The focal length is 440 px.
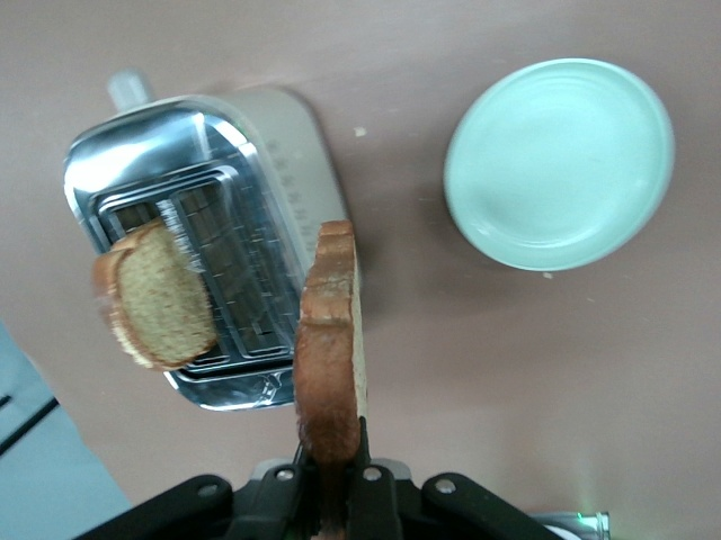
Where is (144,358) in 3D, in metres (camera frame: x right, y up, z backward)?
(-0.154, -0.059, -0.304)

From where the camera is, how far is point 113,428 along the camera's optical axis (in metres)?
0.680

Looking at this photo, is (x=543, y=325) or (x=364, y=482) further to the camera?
(x=543, y=325)

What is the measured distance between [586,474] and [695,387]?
18.4 cm

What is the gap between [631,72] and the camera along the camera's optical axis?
383 mm

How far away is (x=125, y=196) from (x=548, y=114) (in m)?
0.362

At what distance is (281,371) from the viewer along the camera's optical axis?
1.144ft

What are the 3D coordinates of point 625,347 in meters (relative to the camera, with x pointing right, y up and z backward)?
(0.302, -0.084, -0.500)

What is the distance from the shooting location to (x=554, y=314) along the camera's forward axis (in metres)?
0.495

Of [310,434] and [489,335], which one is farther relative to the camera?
[489,335]

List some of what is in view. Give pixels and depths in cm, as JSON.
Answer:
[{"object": "bread slice", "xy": [329, 349], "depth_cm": 12.0}]

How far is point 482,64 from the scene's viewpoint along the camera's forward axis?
397 mm

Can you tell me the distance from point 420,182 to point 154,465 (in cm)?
62.4

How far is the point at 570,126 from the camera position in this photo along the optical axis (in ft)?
1.321

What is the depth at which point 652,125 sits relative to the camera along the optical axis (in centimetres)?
38.3

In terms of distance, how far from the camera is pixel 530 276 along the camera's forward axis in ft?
1.574

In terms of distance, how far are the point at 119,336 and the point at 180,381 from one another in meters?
0.088
